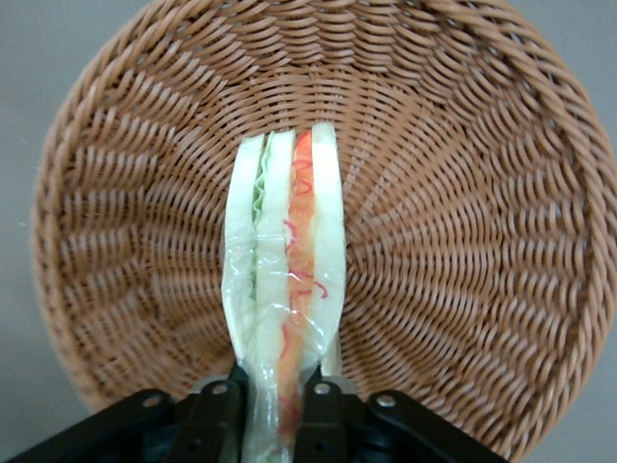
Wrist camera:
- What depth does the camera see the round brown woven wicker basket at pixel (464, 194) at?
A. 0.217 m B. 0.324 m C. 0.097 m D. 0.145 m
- A.
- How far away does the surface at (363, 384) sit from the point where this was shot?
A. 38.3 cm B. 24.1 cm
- B.
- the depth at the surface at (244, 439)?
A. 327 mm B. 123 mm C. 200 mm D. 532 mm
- B.
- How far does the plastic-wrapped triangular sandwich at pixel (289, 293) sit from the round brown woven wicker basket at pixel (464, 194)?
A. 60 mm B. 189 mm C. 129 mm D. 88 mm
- C.
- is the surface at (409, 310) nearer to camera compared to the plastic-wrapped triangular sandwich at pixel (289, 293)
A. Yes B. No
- B.
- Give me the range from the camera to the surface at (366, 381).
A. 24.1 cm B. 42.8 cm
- A.
